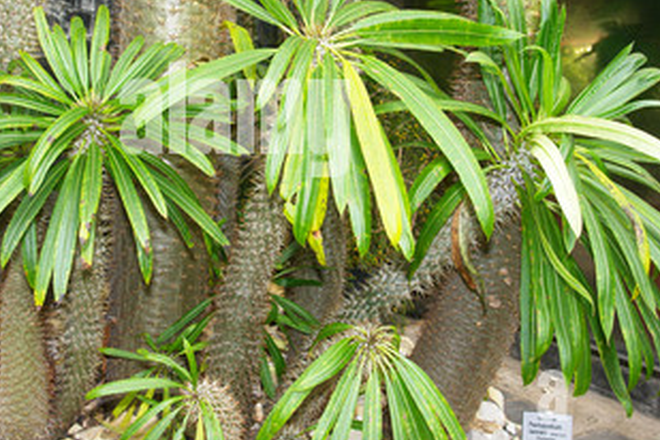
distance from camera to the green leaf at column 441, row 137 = 121 centimetres
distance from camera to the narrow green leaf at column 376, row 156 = 121 centimetres
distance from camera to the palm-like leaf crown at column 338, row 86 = 126 centimetres
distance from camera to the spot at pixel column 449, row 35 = 127 centimetres
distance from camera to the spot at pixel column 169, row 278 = 176 centimetres
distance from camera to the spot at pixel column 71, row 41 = 156 centimetres
